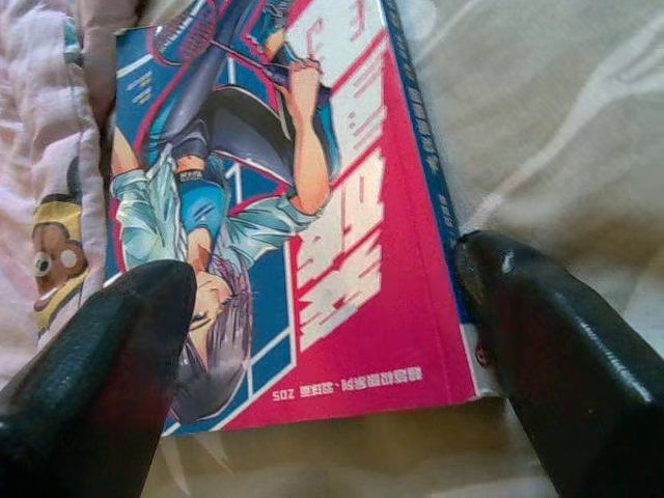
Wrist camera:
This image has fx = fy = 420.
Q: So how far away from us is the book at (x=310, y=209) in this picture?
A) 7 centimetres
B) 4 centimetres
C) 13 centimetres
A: C
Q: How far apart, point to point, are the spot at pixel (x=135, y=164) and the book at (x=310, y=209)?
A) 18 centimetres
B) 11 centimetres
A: B
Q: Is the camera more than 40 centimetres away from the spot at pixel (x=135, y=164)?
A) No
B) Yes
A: A
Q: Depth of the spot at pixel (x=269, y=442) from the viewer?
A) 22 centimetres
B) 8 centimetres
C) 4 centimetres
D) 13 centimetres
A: D
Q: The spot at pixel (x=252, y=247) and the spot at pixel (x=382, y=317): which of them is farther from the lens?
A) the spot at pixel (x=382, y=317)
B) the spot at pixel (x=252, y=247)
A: B
